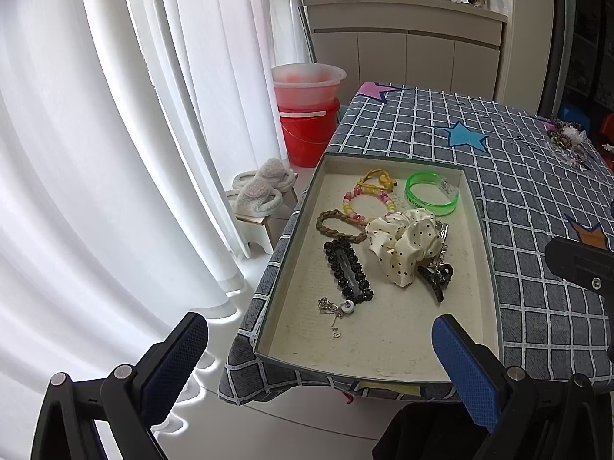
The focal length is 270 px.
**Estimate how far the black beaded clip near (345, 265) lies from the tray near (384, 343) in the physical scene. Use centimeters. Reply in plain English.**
The segment joining the tray near (384, 343) and the black beaded clip near (345, 265) has a length of 9.1 centimeters.

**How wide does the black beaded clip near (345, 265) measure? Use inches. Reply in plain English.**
For the black beaded clip near (345, 265), the width is 1.2 inches.

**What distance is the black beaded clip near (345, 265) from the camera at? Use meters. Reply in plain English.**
In camera coordinates, the black beaded clip near (345, 265) has a depth of 0.279 meters.

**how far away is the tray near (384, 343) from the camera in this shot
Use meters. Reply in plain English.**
The distance from the camera to the tray near (384, 343) is 0.228 meters.

